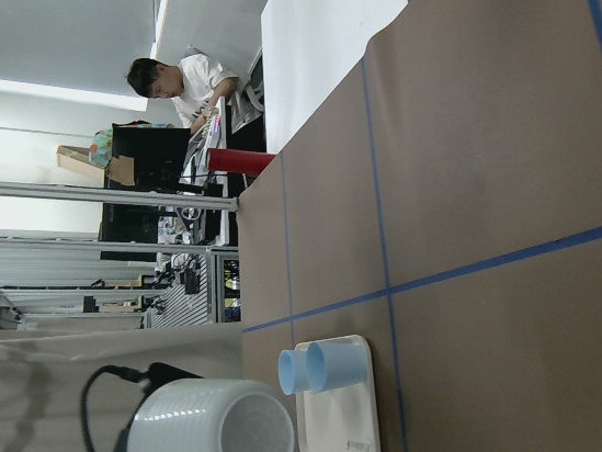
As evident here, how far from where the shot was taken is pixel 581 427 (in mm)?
452

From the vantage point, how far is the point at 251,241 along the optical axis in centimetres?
141.4

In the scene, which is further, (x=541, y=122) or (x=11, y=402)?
(x=11, y=402)

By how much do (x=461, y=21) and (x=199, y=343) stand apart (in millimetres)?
1611

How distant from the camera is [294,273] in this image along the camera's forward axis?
1.106 meters

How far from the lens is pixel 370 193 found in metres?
0.816

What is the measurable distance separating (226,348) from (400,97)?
1.472m

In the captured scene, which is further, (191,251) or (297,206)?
(191,251)

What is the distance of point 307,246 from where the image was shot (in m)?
1.048

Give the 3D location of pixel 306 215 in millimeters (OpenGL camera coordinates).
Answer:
(11, 22, -1060)

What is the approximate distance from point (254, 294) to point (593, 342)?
1.005m

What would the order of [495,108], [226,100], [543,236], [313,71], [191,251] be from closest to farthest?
[543,236], [495,108], [313,71], [191,251], [226,100]

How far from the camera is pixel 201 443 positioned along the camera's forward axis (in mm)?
289

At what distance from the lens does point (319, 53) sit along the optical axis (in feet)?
4.206

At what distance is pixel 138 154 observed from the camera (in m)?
2.234

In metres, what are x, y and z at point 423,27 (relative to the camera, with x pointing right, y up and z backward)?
(0.169, 0.273, -0.700)

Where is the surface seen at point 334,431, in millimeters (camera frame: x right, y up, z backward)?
(60, -362, -892)

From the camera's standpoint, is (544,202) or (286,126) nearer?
(544,202)

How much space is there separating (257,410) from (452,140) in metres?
0.448

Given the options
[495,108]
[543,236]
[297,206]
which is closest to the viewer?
[543,236]

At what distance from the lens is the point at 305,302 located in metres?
1.048

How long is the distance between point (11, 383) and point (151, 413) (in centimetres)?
171.6

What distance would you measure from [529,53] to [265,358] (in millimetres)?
952
